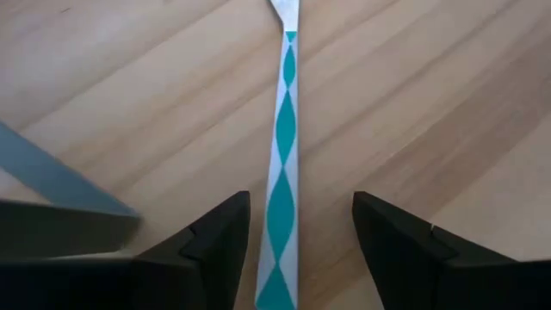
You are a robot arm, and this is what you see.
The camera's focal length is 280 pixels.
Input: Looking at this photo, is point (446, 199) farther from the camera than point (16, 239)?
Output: Yes
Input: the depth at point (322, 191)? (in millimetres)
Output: Maybe 112 millimetres.
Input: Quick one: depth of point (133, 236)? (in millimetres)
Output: Around 111 millimetres.
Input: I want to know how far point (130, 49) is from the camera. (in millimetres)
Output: 139 millimetres or so.
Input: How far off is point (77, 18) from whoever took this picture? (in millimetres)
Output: It's 148 millimetres away.
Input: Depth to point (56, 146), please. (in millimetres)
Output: Roughly 125 millimetres.
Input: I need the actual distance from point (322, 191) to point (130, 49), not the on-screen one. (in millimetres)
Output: 118 millimetres or so.
